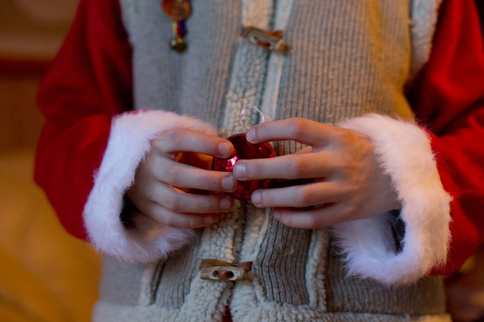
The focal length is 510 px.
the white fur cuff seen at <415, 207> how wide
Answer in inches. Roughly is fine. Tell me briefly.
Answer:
The white fur cuff seen at <415, 207> is approximately 4 inches in width.
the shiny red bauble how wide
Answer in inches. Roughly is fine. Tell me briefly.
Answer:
The breadth of the shiny red bauble is about 2 inches.
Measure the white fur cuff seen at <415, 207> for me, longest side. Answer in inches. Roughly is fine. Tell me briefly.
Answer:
Measured end to end, the white fur cuff seen at <415, 207> is approximately 5 inches.
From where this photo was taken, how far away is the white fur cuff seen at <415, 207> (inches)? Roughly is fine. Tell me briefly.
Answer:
In camera coordinates, the white fur cuff seen at <415, 207> has a depth of 16 inches.
